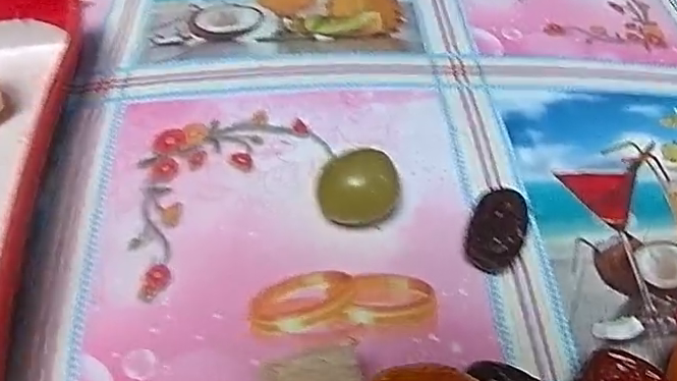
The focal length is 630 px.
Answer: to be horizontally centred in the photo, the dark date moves left.
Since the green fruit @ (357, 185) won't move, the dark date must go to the left in the image to meet it.
